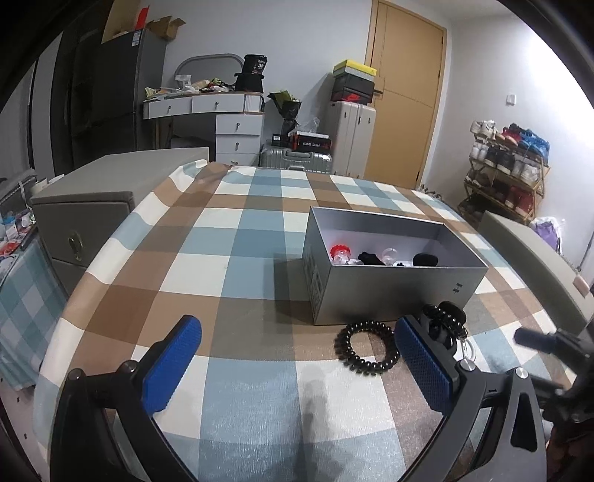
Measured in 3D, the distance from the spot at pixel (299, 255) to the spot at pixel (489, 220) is 546 mm.
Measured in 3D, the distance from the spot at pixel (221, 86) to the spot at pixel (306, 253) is 1739 mm.
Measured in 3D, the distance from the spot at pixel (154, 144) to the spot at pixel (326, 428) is 2139 mm.
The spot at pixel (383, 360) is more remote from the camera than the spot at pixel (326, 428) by 42 mm.
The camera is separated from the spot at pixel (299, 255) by 265 mm.
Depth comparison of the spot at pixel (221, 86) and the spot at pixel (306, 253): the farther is the spot at pixel (221, 86).
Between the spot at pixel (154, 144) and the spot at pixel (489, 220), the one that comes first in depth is the spot at pixel (489, 220).
